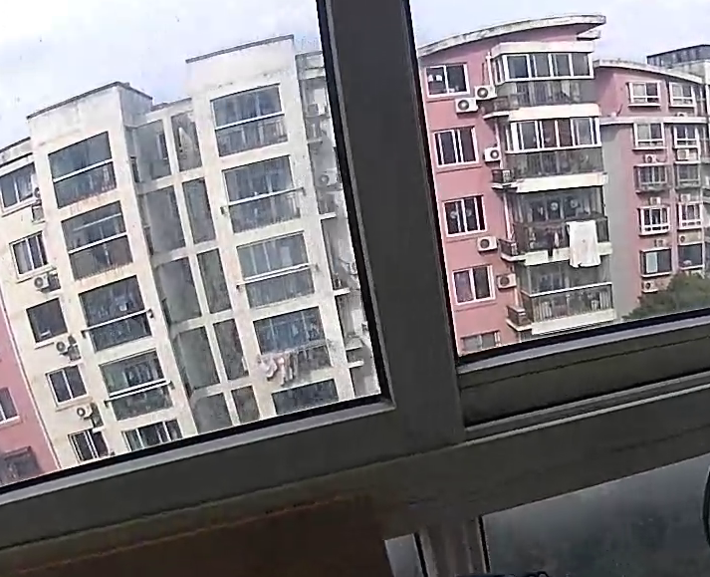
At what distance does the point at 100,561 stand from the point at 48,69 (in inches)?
16.01

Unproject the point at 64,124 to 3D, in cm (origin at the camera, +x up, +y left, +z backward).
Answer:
(14.5, 24.4, -45.9)

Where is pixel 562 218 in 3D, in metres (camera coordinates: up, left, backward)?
(0.065, -0.177, -0.515)

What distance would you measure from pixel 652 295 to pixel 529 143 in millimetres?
191

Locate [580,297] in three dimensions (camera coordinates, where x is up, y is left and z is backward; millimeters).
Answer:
(-4, -203, -532)

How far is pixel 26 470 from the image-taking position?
1.697 ft

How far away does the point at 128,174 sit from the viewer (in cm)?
47.5

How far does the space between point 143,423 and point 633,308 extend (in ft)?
1.521

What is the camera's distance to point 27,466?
517mm

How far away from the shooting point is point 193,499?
49.4 centimetres

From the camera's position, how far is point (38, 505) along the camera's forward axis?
1.561 ft

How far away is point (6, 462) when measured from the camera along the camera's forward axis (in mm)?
514

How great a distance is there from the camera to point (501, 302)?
1.733ft

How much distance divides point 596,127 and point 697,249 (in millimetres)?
160

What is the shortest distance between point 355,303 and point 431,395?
0.327 feet

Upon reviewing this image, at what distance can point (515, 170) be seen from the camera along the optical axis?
50.4 centimetres

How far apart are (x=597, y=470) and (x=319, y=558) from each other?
0.273m

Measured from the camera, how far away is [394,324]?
0.487 m
